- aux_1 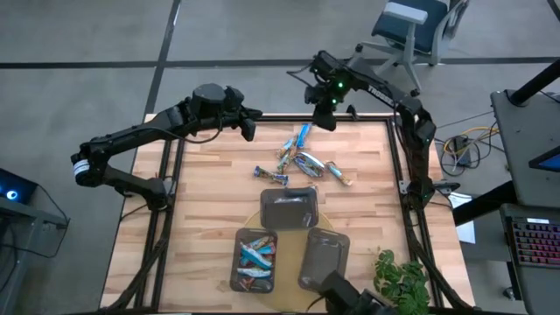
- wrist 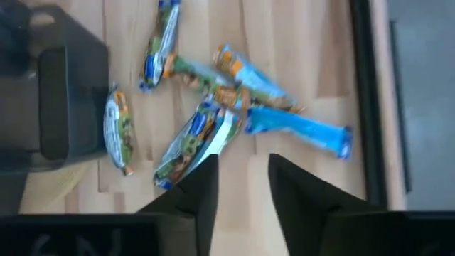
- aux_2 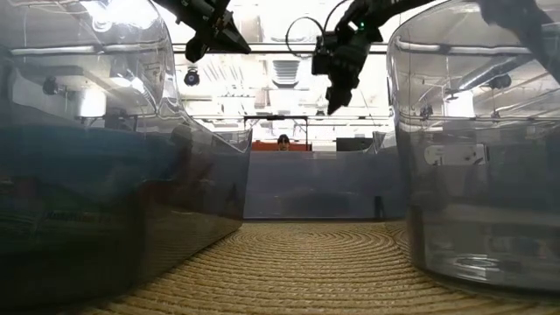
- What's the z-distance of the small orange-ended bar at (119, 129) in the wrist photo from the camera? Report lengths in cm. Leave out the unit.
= 31.5
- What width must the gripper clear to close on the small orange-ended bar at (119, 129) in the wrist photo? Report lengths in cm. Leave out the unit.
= 3.9
